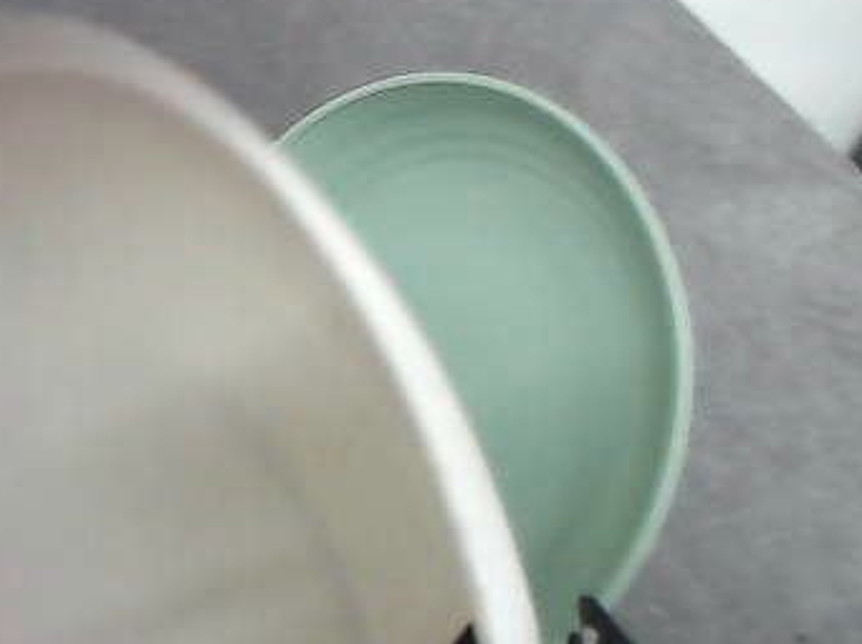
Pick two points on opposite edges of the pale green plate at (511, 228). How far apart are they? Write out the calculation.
Real size: about 16.0 cm
Opposite edges: (415, 75), (654, 532)
Size in pixels = sqrt((654 - 415)^2 + (532 - 75)^2) = 516 px
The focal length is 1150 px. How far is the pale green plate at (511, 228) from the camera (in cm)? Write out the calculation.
Distance = focal length * real size / size in pixels = 1150 * 16.0 / 516 = 35.7 cm
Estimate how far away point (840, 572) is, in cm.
54.5
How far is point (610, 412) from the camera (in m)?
0.345
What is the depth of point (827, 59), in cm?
124.9
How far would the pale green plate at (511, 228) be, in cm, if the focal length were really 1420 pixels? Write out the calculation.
Distance = focal length * real size / size in pixels = 1420 * 16.0 / 516 = 44.0 cm
